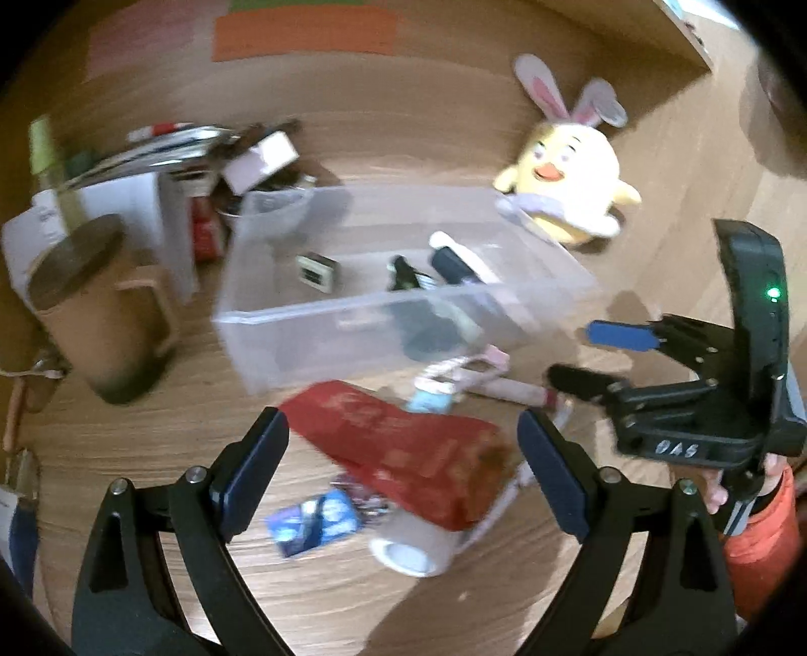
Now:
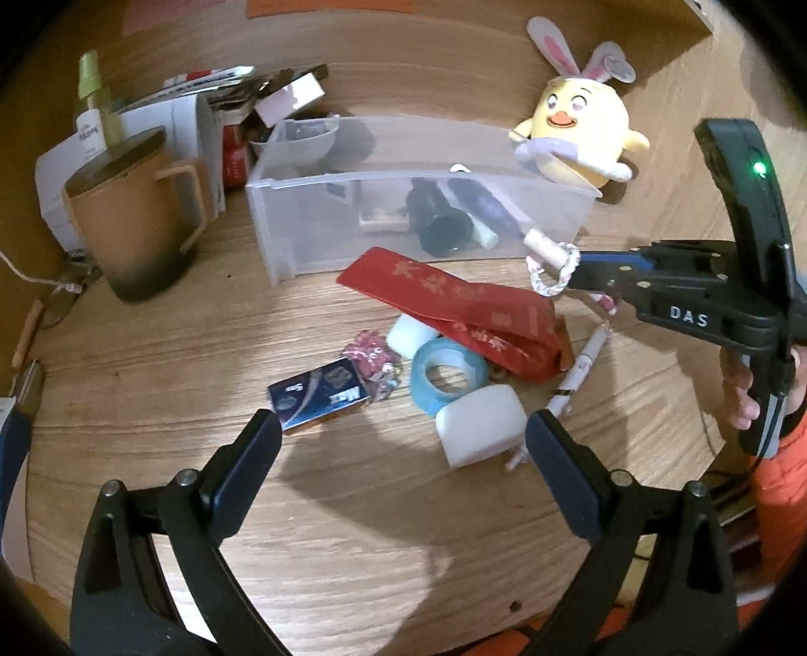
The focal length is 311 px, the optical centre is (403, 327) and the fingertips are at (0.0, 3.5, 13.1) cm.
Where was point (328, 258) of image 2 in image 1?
[308, 366]
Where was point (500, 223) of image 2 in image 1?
[484, 310]
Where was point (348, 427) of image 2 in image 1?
[345, 551]
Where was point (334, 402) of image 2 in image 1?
[330, 535]
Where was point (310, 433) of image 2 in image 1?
[311, 558]
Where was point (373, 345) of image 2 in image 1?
[360, 478]
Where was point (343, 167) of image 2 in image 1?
[319, 240]
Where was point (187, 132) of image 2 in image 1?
[149, 216]
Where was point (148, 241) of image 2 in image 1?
[120, 353]
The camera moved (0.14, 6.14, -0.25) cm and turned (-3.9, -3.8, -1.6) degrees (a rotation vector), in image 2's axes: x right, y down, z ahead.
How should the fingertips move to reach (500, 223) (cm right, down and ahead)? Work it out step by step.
Match in image 1: (484, 310)
Lens distortion: too large to triangulate
Estimated depth ≈ 21.0 cm
Right of the camera ≈ 7.0 cm
Down from the camera ≈ -7.6 cm
From the fingertips = (right, down, depth) - fingertips = (7.0, -7.6, 21.0) - (0.0, 3.5, 13.1) = (7.0, -11.1, 7.9) cm
Between the fingers? no
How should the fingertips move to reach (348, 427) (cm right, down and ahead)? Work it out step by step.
Match in image 1: (345, 551)
Lens distortion: too large to triangulate
Estimated depth ≈ 14.5 cm
Right of the camera ≈ -2.7 cm
Down from the camera ≈ 4.9 cm
From the fingertips = (right, down, depth) - fingertips = (-2.7, 4.9, 14.5) - (0.0, 3.5, 13.1) = (-2.7, 1.4, 1.4) cm
Between the fingers? maybe
